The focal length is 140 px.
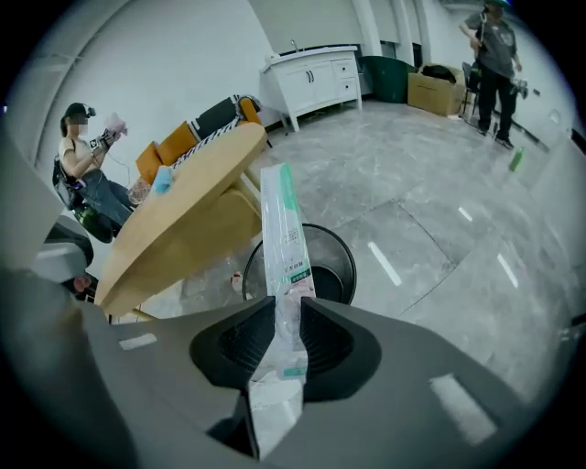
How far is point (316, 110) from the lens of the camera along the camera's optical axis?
1.556 m

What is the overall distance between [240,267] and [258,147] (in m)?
0.564

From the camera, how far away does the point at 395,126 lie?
90.3 cm

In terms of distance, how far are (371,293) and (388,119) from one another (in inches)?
64.68

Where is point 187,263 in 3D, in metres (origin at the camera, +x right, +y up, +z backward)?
(-0.202, -0.064, -0.234)

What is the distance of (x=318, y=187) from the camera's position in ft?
2.477

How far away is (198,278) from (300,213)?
680 mm

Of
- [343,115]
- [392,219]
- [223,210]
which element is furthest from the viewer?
[343,115]

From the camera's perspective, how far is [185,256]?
21.9 centimetres

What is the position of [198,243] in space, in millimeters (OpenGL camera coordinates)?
(-159, -22, -215)

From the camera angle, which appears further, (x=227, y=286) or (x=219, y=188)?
(x=227, y=286)

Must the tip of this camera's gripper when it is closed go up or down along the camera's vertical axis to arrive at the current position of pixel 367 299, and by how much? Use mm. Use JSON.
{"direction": "down", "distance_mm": 178}

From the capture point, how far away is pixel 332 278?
1.551 feet

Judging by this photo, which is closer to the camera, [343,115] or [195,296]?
[195,296]

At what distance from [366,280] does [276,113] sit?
6.968 ft

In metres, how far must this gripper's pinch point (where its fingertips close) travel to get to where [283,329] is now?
0.034

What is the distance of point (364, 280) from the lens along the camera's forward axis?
436 mm

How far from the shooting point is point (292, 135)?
1357 millimetres

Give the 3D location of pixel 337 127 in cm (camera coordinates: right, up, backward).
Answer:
(46.6, 101.6, -115.2)

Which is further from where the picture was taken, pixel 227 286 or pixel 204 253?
pixel 227 286

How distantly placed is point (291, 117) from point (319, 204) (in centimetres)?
123.5

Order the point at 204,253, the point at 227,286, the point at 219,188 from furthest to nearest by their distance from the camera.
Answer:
the point at 227,286 > the point at 204,253 > the point at 219,188

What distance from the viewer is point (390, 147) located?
29.97 inches

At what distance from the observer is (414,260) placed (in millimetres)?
403

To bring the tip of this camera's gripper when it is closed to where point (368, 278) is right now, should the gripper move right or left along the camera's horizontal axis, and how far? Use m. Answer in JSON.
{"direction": "right", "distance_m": 0.282}

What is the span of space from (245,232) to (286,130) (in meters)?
1.780

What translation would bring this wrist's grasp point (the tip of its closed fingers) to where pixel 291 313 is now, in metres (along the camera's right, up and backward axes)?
(0.008, -0.019, -0.004)
